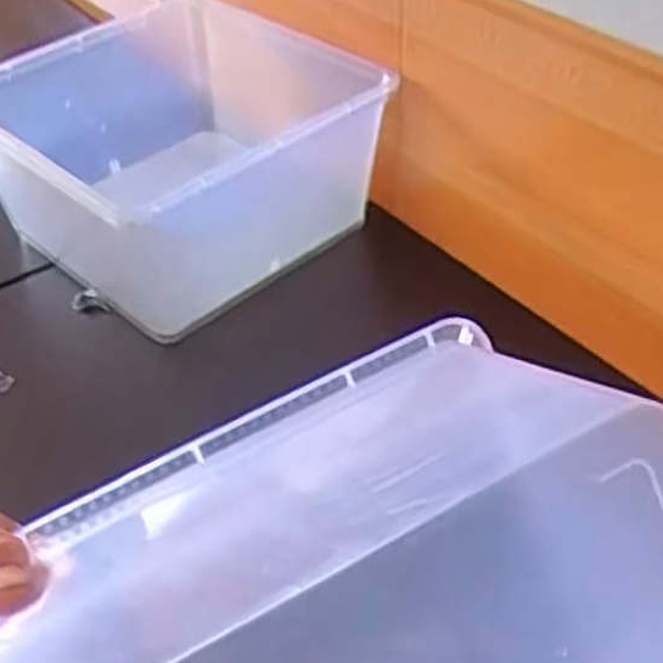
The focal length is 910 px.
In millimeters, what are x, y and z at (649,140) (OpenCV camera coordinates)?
(202, -122, 582)

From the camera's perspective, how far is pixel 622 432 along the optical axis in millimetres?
296

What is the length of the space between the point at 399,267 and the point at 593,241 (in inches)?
8.90

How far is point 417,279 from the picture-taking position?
2.728ft

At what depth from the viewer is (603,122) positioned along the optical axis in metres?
0.593

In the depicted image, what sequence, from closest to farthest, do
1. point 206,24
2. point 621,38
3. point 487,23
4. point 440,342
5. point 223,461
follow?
point 223,461, point 440,342, point 621,38, point 487,23, point 206,24

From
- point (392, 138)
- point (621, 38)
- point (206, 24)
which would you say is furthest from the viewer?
point (206, 24)

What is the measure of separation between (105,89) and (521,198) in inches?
16.04

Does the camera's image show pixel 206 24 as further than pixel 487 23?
Yes

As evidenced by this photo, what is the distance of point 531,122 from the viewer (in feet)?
2.086

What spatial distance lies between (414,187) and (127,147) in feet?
0.935

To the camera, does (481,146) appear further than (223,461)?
Yes

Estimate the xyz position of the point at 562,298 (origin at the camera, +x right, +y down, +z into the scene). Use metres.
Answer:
(0.179, -0.025, 0.706)

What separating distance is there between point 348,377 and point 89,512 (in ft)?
0.414

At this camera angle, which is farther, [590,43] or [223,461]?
[590,43]

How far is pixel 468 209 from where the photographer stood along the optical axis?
74.4 cm

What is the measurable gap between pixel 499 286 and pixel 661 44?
278 mm

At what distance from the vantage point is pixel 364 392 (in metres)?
0.403

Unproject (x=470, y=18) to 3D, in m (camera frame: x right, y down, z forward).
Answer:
(0.092, -0.207, 0.605)

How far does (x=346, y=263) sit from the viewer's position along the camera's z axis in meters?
0.872

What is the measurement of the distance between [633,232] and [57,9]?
36.41 inches

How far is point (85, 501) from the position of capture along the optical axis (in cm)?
36.7

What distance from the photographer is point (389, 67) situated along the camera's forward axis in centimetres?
73.2
